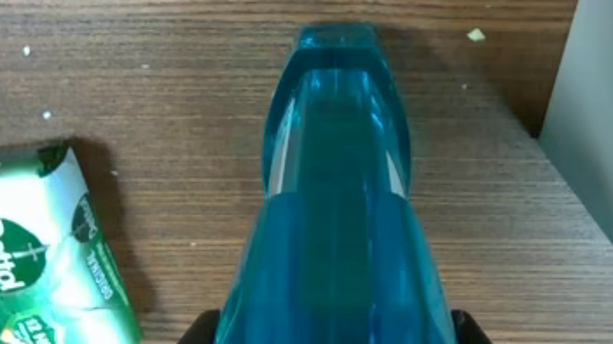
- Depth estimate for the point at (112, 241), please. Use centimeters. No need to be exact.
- 22cm
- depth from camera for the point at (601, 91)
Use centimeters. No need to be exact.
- 15cm
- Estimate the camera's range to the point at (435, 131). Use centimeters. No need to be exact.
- 19cm
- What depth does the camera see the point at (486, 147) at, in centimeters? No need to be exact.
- 19cm
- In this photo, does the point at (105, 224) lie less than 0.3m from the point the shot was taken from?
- Yes
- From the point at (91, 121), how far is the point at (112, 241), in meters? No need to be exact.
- 0.05m
